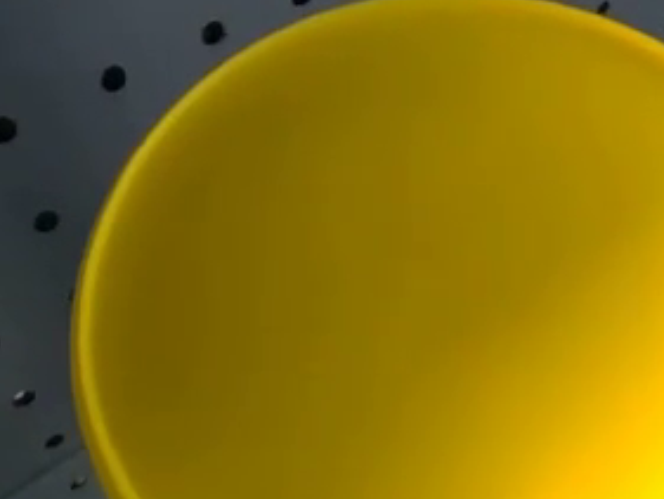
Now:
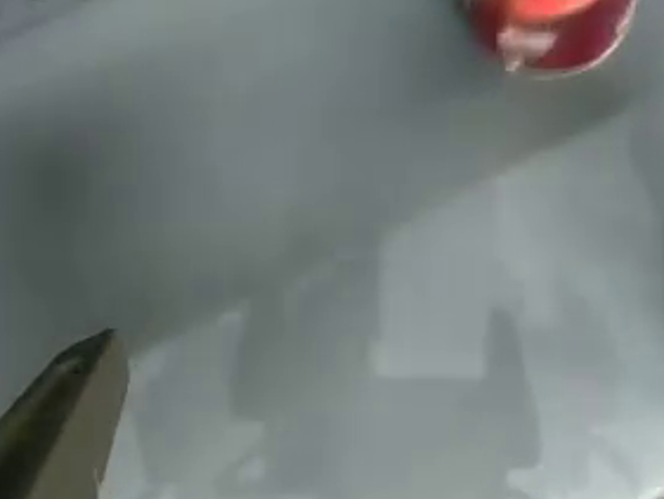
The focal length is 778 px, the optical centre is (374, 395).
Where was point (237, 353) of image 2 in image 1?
out of view
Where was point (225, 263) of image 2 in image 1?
out of view
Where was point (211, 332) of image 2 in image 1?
out of view
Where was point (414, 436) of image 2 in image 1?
out of view
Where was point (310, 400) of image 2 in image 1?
out of view
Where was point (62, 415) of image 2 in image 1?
on the gripper
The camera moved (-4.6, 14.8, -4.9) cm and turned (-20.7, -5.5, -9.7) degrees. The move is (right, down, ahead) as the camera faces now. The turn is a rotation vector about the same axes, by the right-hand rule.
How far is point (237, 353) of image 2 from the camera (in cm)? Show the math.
Same point in image 1: out of view, so can't triangulate
Estimated depth ~ 29.2 cm
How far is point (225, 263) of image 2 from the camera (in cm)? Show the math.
Same point in image 1: out of view, so can't triangulate
Estimated depth ~ 30.1 cm
